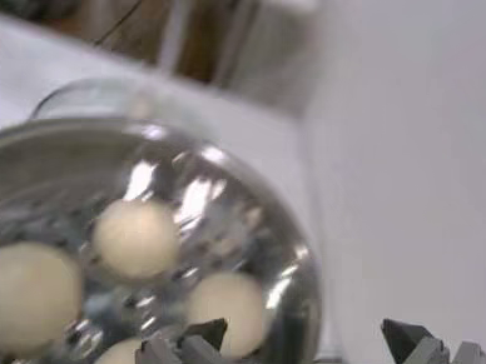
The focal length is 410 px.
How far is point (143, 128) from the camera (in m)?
0.391
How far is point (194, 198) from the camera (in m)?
0.431
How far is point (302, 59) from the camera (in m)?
0.987
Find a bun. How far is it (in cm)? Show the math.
Location: (133, 235)
Edges: (93, 240), (179, 240)
Size in the image = 179 - 93 = 86 px
True size: about 7.2 cm
Depth = focal length * true size / size in the image = 410 * 7.2 / 86 = 34.3 cm
